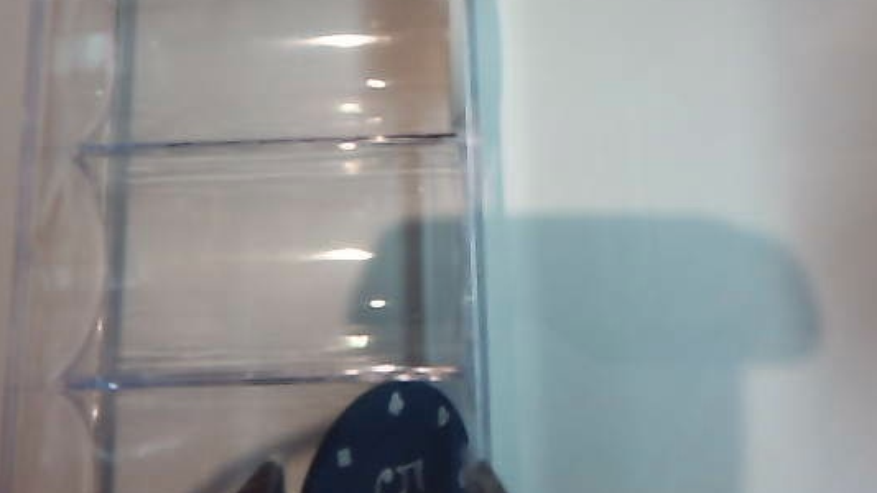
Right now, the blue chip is 1.3 cm from the gripper tips.
